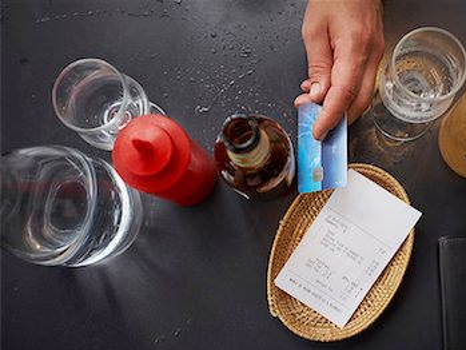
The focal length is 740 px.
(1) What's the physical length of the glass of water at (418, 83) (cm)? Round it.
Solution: 11
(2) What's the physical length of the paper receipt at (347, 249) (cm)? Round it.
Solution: 13
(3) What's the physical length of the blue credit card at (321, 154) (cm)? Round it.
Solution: 8
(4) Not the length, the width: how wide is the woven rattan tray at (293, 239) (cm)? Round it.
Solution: 12
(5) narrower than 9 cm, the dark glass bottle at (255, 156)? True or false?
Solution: True.
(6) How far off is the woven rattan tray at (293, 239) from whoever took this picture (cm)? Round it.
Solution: 71
